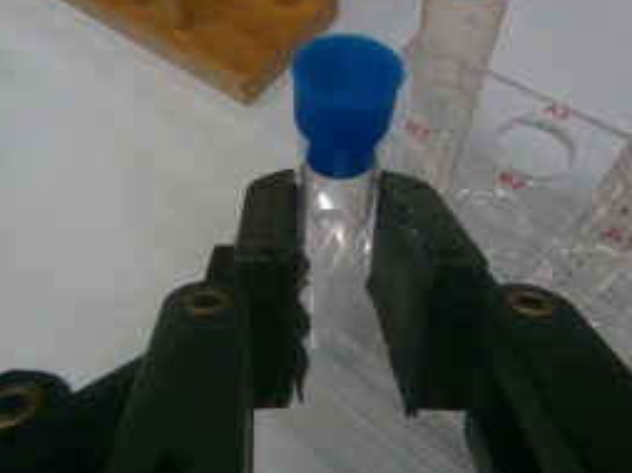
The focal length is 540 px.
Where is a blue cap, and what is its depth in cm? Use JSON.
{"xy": [347, 70], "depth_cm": 6.7}
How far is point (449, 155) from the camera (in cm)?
12.6
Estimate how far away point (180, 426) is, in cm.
5.1
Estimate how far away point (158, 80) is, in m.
0.241
